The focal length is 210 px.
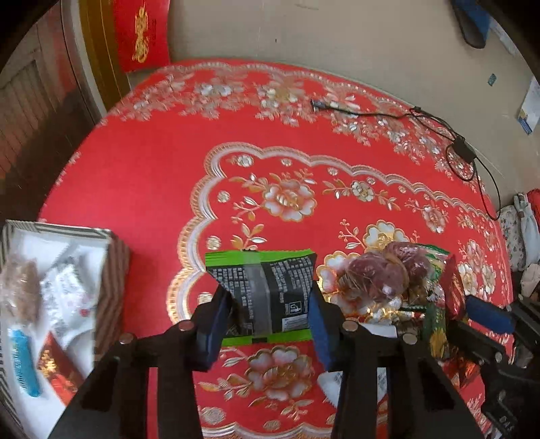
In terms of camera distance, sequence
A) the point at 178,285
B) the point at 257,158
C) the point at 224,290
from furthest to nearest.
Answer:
1. the point at 257,158
2. the point at 178,285
3. the point at 224,290

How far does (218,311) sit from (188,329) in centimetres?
1.8

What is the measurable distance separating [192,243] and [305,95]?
28.4 centimetres

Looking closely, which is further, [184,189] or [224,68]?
[224,68]

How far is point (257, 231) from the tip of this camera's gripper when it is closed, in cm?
5.1

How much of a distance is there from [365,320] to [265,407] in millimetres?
104

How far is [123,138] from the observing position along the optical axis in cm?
19.9

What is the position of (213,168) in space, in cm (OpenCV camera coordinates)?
(-5.1, -6.2, 18.9)

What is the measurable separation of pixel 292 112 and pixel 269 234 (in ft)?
0.609

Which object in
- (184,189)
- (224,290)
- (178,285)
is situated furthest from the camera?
(184,189)

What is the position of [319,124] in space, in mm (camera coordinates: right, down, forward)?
(69, -144, 242)

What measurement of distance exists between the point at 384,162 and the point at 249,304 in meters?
0.246

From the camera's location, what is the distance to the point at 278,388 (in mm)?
117

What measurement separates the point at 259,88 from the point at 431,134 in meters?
0.379

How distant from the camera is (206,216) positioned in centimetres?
16.7

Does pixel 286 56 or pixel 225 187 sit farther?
pixel 286 56

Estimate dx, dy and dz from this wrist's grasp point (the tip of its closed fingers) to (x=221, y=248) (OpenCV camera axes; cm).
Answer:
(-3.4, -2.3, 2.6)

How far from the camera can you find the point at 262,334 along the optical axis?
108 mm

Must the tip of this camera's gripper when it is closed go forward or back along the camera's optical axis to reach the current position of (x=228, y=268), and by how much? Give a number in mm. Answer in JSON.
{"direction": "back", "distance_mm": 24}

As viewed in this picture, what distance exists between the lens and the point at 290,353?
0.424 ft

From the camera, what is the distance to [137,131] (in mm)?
207

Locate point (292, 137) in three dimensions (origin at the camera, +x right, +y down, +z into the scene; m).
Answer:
(0.030, -0.111, 0.222)

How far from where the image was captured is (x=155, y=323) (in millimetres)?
126

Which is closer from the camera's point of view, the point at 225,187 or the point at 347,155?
the point at 225,187

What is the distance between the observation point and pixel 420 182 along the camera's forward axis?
229mm

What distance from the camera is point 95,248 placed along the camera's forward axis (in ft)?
0.418

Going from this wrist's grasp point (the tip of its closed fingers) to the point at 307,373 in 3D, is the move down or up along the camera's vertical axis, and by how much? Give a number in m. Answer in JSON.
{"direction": "down", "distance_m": 0.068}
